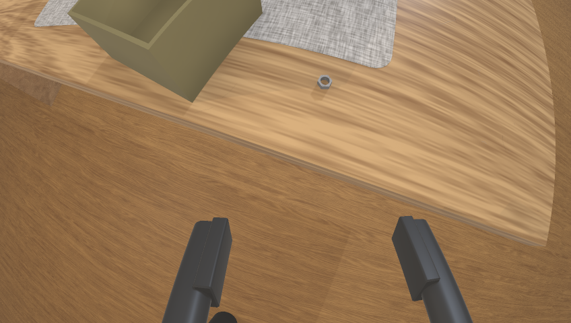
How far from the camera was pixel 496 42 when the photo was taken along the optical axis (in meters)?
0.204

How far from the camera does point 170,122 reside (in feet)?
3.062

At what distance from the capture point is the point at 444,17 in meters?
0.209

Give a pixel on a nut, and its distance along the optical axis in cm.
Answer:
(324,78), 19.2 cm

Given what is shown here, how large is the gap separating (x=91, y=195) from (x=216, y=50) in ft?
3.438

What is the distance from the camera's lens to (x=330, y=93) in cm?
19.2

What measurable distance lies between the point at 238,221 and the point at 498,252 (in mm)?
1048

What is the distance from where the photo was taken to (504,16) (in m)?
0.213

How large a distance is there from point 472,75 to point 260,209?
754 millimetres

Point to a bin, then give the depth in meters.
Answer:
(176, 44), 0.139 meters

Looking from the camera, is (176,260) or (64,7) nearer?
(64,7)

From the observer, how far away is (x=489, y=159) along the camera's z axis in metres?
0.179

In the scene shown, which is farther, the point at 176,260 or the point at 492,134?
the point at 176,260

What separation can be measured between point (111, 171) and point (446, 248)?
4.311ft

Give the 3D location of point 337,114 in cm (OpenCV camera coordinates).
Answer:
(3.7, -3.4, 18.9)

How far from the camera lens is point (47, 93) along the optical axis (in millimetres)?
923

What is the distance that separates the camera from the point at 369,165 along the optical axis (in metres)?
0.181

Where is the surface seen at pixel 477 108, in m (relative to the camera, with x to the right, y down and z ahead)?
(0.169, -0.047, 0.189)

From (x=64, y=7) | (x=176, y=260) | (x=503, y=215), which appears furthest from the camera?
(x=176, y=260)
